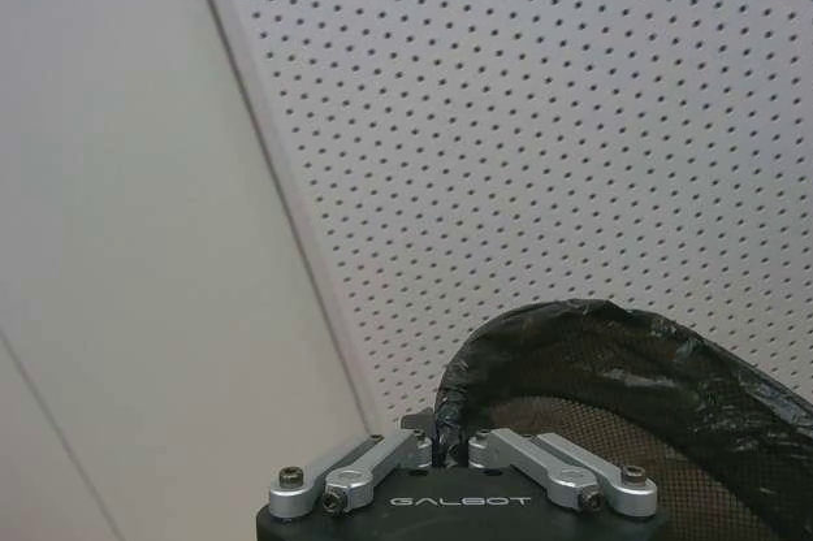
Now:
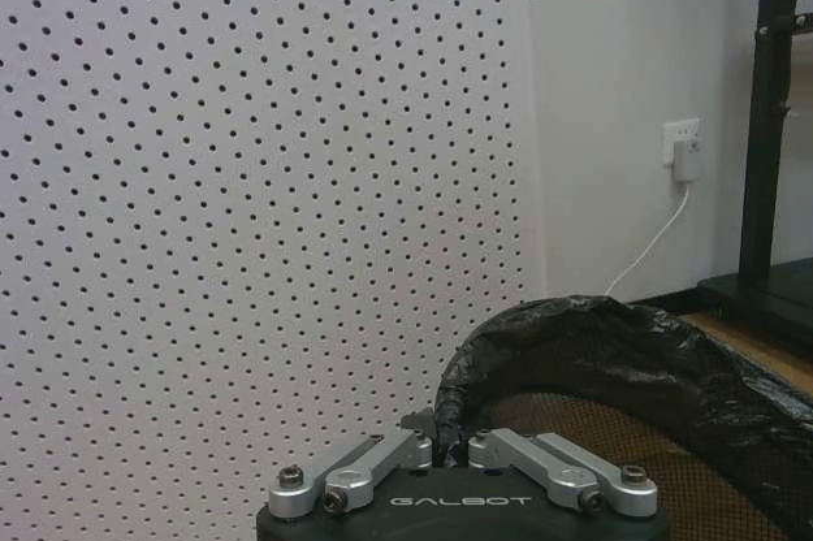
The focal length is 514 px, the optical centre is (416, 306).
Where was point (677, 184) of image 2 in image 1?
out of view
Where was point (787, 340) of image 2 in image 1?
out of view
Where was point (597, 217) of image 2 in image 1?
out of view
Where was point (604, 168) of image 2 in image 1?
out of view
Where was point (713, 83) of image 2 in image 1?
out of view
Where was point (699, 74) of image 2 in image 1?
out of view
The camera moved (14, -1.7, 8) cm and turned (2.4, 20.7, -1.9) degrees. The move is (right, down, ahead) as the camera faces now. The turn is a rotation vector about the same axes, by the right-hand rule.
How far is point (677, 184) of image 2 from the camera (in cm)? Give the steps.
Same point in image 1: out of view, so can't triangulate
Depth: about 108.1 cm
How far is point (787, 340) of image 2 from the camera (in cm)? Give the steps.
Same point in image 1: out of view, so can't triangulate
Depth: about 100.1 cm
